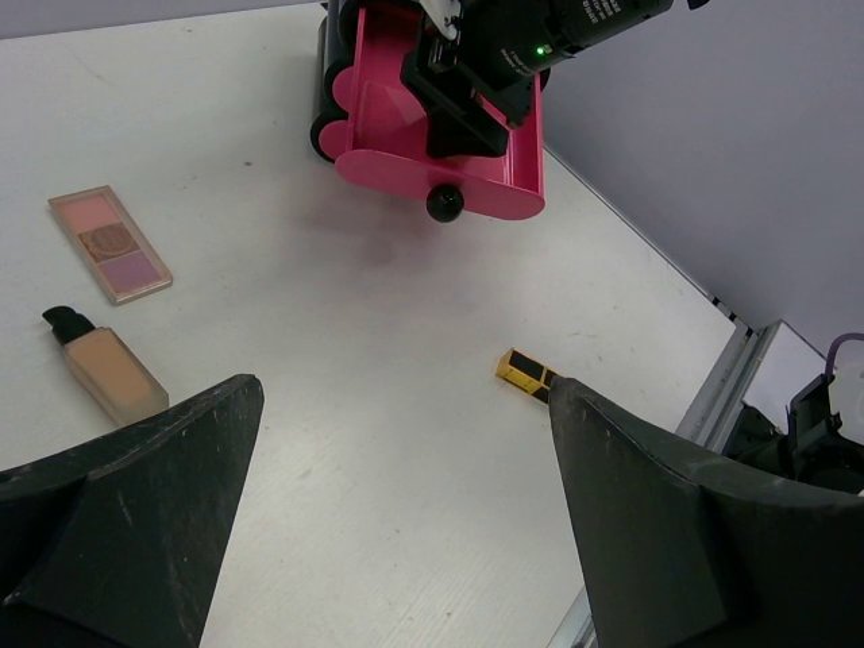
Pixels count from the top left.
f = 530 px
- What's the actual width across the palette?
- 1.9 inches
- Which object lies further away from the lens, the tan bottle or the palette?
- the palette
